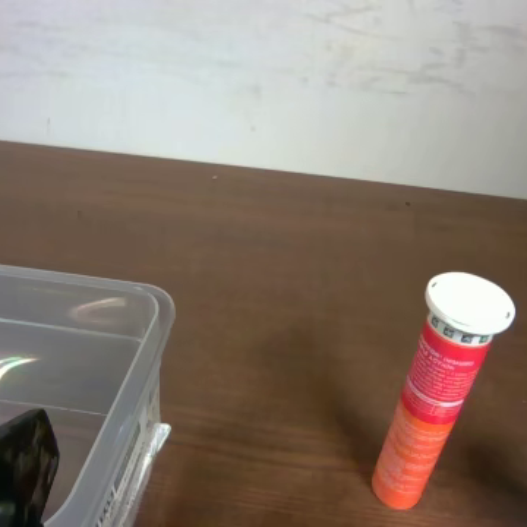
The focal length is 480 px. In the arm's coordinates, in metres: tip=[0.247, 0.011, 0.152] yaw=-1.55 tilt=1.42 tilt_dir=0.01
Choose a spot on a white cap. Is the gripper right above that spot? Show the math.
White cap: at (470, 302)
Where the gripper would land: below the image
Offset right in the image: about 0.075 m
Offset up in the image: about 0.087 m
Image right, in the arm's axes = (cos(yaw), sin(yaw)) = (cos(-1.55), sin(-1.55)) = (0.021, -1.000)
Image up, in the arm's axes = (-sin(yaw), cos(yaw)) = (1.000, 0.021)
Move = offset right * image right + offset up * image up = 0.075 * (0.021, -1.000) + 0.087 * (1.000, 0.021) = (0.089, -0.073) m
New position = tip + move = (0.247, 0.011) + (0.089, -0.073) = (0.336, -0.062) m
Length of the move = sqrt(0.089^2 + (-0.073)^2) = 0.115 m
Lined up (within 0.02 m)? 0.115 >= 0.02, so no
